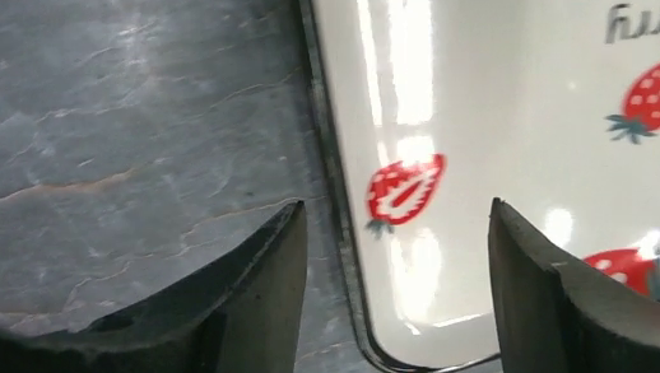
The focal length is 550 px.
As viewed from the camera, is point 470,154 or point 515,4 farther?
point 470,154

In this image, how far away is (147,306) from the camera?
88mm

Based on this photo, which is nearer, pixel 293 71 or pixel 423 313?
pixel 293 71

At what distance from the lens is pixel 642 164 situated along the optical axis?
248 mm

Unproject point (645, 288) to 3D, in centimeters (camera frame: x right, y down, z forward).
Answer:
(17.7, 5.8, 29.2)

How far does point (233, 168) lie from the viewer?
0.719 ft

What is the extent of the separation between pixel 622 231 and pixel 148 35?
0.776 ft

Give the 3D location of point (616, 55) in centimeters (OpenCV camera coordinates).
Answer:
(12.1, -5.5, 21.6)

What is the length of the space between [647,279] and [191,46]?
0.867 feet

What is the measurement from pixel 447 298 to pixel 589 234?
7.9cm

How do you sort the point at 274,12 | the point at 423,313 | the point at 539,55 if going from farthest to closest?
the point at 423,313
the point at 539,55
the point at 274,12

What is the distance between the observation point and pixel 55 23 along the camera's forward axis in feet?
0.599

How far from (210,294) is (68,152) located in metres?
0.140

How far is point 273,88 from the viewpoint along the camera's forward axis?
204mm

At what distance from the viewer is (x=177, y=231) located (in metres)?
0.230

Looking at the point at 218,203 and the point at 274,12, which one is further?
the point at 218,203

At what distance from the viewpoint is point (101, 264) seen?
233 millimetres

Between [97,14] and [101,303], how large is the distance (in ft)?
0.396

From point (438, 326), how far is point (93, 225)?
164 mm

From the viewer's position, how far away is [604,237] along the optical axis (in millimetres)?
269

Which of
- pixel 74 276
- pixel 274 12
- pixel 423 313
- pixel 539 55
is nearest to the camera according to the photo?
pixel 274 12

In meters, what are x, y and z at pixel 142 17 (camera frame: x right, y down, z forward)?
(-0.060, -0.055, 0.185)

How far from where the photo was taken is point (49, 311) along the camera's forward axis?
0.242m
